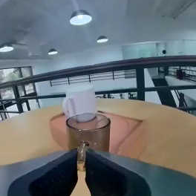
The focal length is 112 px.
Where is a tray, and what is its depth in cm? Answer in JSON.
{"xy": [134, 129], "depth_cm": 21.5}
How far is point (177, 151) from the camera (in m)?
0.204
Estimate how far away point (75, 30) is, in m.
5.148
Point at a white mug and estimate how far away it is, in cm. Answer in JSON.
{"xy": [81, 104], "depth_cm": 28.4}
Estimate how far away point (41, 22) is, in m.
3.921
